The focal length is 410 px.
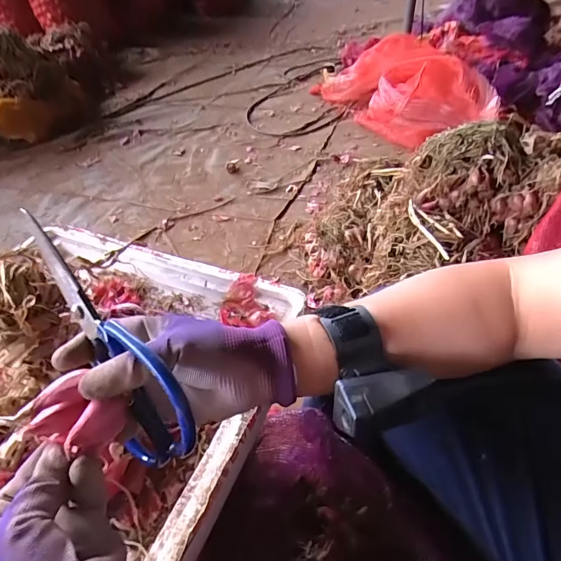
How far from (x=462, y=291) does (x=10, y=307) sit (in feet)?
1.231

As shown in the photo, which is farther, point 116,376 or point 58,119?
point 58,119

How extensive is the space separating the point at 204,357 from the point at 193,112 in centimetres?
164.7

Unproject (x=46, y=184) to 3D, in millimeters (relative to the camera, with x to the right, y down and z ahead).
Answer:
(-790, -324, 1368)

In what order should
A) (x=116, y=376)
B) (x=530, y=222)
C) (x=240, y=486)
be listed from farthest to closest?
(x=530, y=222) → (x=240, y=486) → (x=116, y=376)

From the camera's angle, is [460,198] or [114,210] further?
[114,210]

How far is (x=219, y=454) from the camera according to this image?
350 mm

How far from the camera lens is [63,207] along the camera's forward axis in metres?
1.265

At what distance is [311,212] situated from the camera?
1204mm

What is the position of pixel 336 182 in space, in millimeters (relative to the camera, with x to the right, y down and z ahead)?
(180, -314, 1295)

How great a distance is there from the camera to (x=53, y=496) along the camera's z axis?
0.224 metres

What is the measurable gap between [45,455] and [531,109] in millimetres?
1741

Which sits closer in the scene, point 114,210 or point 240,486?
point 240,486

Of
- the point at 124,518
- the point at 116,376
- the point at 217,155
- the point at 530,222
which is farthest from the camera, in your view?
the point at 217,155

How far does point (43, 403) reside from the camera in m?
0.240

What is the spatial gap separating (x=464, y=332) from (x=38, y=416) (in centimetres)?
28.9

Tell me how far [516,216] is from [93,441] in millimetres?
827

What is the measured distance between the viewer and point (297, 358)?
284mm

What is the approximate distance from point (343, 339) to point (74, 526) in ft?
0.652

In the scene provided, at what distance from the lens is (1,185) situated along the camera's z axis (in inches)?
54.64

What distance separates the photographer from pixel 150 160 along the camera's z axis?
1443 mm

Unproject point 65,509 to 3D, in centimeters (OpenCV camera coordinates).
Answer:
(-12.9, 13.7, 24.3)

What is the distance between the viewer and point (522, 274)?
0.307m
